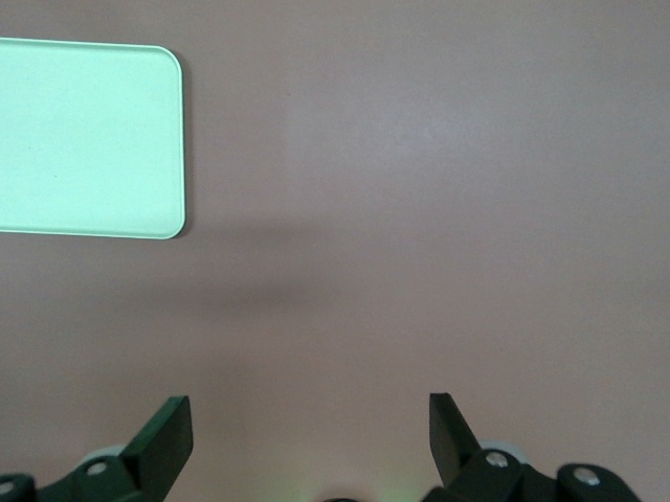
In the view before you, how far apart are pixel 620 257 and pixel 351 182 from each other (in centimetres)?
42.0

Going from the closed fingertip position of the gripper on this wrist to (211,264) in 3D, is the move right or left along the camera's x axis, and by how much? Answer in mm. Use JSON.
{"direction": "left", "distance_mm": 180}

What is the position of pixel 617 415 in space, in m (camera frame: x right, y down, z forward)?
(0.457, 0.267, 0.656)

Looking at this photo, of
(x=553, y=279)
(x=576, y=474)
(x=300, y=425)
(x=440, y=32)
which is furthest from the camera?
(x=300, y=425)

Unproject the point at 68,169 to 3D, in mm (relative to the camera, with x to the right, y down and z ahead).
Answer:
(-391, -120, 584)

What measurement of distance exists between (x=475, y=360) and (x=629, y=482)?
1.164ft

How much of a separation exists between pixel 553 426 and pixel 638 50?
0.575 meters

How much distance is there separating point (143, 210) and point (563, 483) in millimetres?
616

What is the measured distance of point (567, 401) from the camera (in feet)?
2.138

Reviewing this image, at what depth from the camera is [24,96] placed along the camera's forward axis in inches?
22.15

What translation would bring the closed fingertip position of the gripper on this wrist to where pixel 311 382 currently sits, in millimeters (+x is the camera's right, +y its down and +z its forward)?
(-31, 149, 487)

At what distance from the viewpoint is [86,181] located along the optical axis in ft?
1.925

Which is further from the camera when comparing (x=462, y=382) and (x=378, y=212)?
(x=462, y=382)

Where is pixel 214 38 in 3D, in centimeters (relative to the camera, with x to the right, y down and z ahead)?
(-16.9, -29.4, 54.9)

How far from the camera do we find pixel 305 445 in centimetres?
67.4

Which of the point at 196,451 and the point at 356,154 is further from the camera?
the point at 196,451

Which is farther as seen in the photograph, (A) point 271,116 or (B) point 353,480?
(B) point 353,480

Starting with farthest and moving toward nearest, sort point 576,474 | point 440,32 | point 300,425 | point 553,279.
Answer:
point 300,425
point 553,279
point 440,32
point 576,474

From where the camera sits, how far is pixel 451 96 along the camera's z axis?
0.560 meters

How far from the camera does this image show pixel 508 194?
58.6 cm

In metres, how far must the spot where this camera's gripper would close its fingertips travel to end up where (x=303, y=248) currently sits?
0.450

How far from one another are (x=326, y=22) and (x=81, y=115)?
36.8 cm

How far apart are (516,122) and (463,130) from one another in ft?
0.247

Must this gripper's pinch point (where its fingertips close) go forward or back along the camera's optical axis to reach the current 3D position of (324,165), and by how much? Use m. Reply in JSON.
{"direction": "forward", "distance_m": 0.418}

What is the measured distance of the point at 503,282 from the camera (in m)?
0.613

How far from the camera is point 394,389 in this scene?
2.137 feet

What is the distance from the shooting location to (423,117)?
56.7 centimetres
